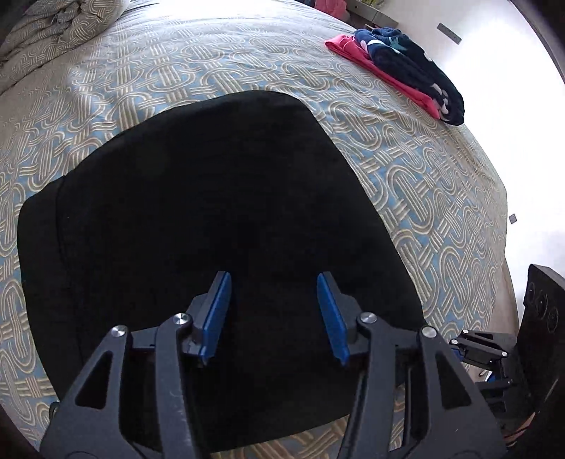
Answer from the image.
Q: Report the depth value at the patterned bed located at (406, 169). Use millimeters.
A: Judging by eye, the patterned bed located at (406, 169) is 224 millimetres from the camera.
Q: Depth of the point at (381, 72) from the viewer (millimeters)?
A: The photo places the point at (381, 72) at a depth of 335 millimetres.
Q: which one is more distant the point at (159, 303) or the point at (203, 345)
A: As for the point at (159, 303) and the point at (203, 345), the farther away is the point at (159, 303).
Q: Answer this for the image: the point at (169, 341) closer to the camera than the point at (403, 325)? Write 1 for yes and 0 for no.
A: 1
